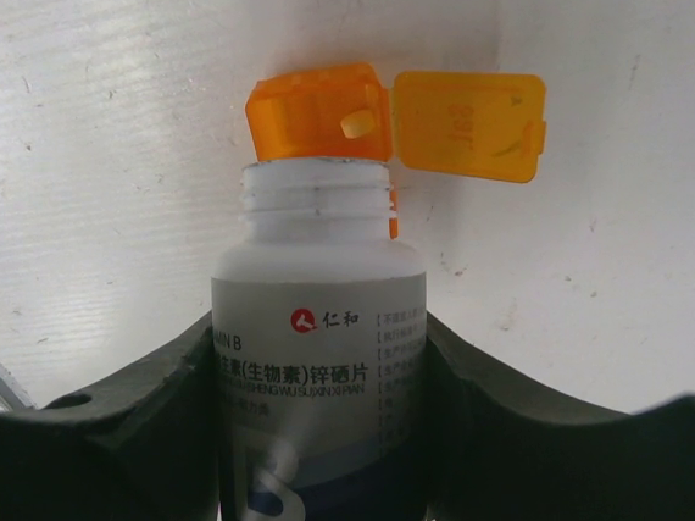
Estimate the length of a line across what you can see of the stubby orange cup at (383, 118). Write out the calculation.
True size ~ 7.8 cm
Edge pixels: (245, 108), (545, 130)
Size in pixels = sqrt((545 - 245)**2 + (130 - 108)**2) = 301 px
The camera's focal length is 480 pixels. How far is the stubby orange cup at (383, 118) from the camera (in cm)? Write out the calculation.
Distance = focal length * true size / size in pixels = 480 * 7.8 / 301 = 12.4 cm
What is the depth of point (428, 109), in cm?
12.4
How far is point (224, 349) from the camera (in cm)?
9.9
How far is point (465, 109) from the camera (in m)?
0.12
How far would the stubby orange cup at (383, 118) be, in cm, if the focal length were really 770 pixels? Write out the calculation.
Distance = focal length * true size / size in pixels = 770 * 7.8 / 301 = 20.0 cm
